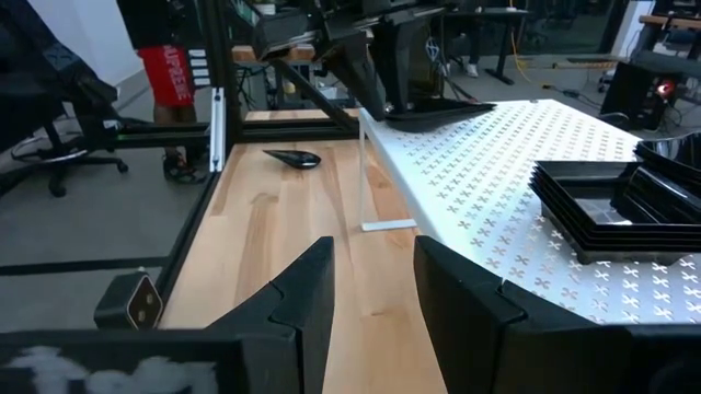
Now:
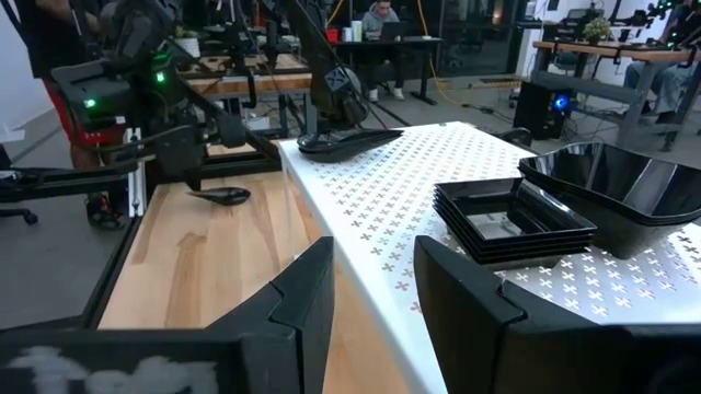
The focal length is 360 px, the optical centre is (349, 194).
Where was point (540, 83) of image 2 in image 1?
[641, 65]
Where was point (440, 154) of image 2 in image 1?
[532, 133]
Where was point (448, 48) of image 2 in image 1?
[534, 22]
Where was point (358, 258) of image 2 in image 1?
[445, 230]
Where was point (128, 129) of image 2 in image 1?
[213, 89]
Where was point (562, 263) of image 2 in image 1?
[681, 262]
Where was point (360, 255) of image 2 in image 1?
[447, 227]
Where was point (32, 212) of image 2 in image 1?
[123, 162]
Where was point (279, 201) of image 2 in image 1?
[350, 170]
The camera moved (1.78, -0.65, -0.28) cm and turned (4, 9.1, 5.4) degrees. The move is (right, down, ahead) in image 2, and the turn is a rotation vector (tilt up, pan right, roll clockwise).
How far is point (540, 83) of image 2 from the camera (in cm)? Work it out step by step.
In image 1: (641, 65)
Lens distortion: small
With the camera's turn undone = (641, 65) rotated by (-4, -9.1, -5.4) degrees = (541, 83)
Shift in x = 541 - 540 = 1 px, too small to triangulate
Depth ~ 325.2 cm
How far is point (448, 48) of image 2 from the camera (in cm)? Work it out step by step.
In image 1: (534, 22)
Lens distortion: small
With the camera's turn undone = (534, 22) rotated by (-4, -9.1, -5.4) degrees = (448, 49)
Shift in y = 49 - 48 = 1 px, too small to triangulate
Depth ~ 470.5 cm
